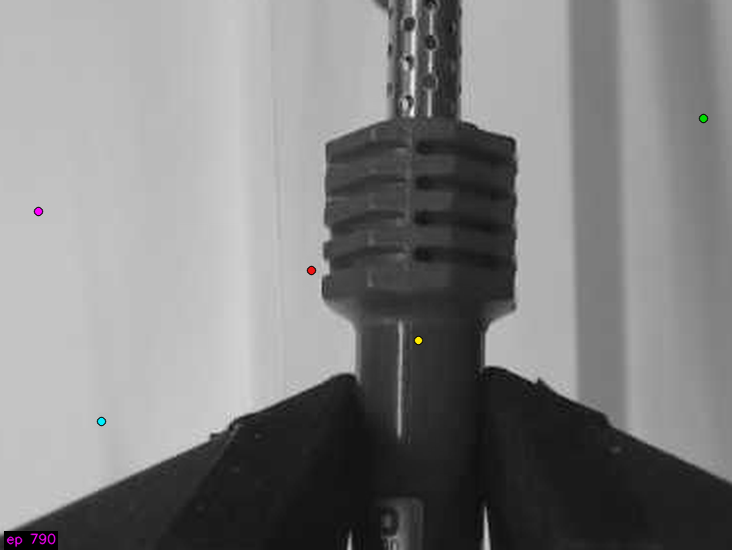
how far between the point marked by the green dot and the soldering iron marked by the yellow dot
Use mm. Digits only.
127
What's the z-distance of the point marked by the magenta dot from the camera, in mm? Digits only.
258
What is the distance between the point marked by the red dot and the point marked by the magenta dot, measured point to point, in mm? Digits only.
56
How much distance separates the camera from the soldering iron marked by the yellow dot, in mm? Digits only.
152
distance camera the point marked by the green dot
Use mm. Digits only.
256
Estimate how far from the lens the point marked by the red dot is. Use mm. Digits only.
254
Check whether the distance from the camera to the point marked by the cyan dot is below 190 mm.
No
